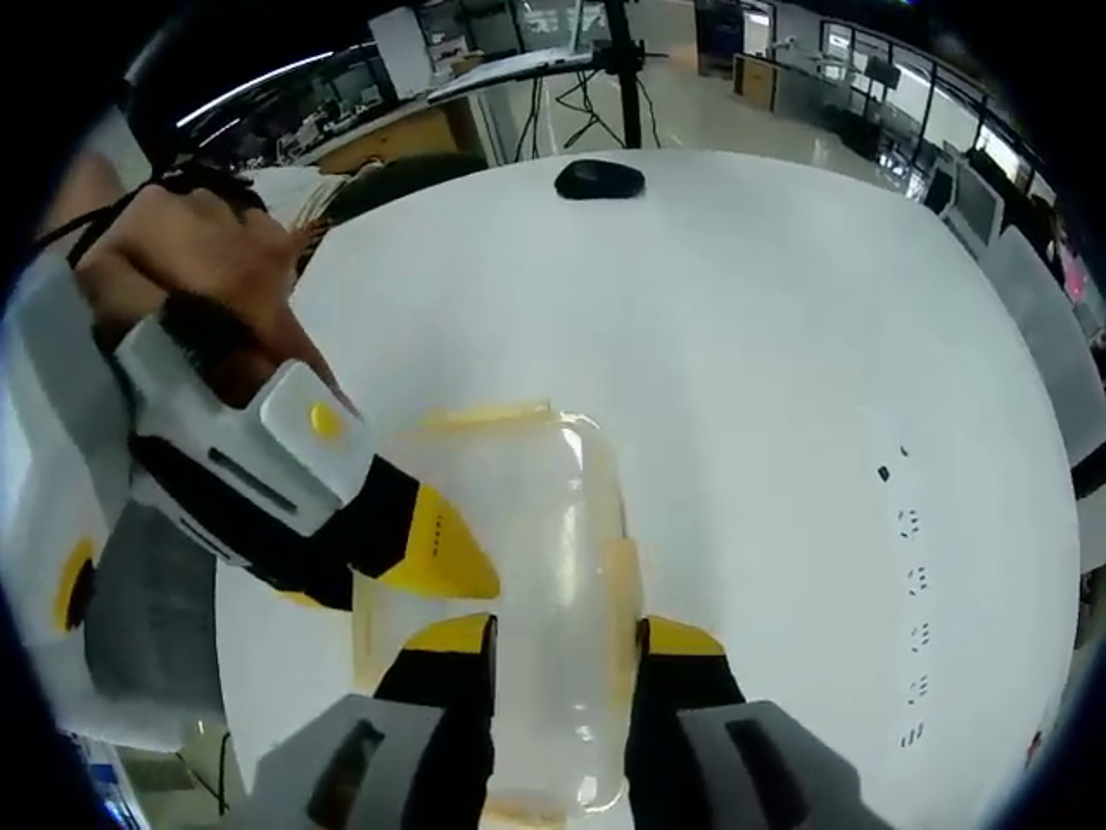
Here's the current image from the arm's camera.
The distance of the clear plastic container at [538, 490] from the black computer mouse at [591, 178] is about 340 mm.
